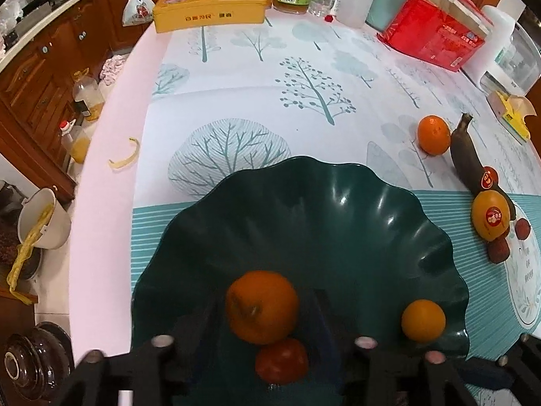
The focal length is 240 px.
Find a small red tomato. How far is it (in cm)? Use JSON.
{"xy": [282, 360], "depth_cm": 11.3}
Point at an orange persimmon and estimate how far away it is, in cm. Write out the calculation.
Location: (262, 306)
Edge pixels: (262, 270), (262, 345)
Size in the image = 345 - 270 = 75 px
Real size ~ 3.9 cm
Distance from the camera = focal length * real size / size in the image = 240 * 3.9 / 75 = 12.5 cm
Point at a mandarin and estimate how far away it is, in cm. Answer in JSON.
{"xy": [434, 134], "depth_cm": 18.9}
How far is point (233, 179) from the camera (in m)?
0.15
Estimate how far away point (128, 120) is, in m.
0.19
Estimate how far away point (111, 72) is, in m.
1.21
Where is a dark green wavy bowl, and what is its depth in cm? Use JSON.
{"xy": [361, 203], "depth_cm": 16.4}
